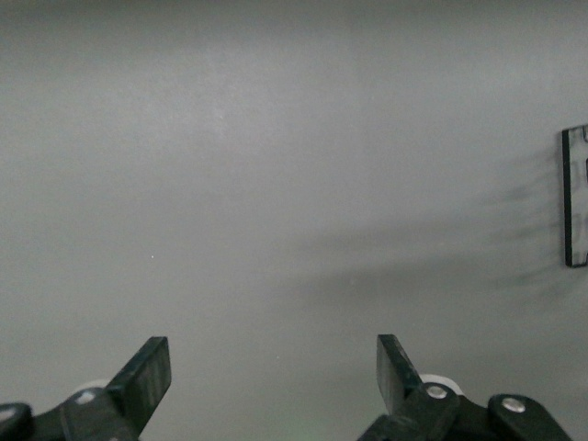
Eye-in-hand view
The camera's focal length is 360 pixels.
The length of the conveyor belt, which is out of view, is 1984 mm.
Input: Give the depth of the point located at (573, 197) relative to the camera. A rough figure will do.
Output: 57 centimeters
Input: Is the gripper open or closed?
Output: The gripper is open.
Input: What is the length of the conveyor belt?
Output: 1984 mm
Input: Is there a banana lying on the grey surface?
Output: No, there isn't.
Input: I need to know: is pixel (322, 406) over 100 centimeters from the camera?
Output: No
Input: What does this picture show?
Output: Two black gripper fingers reach in from the bottom over a plain grey surface, with part of a black-edged object at the right edge.
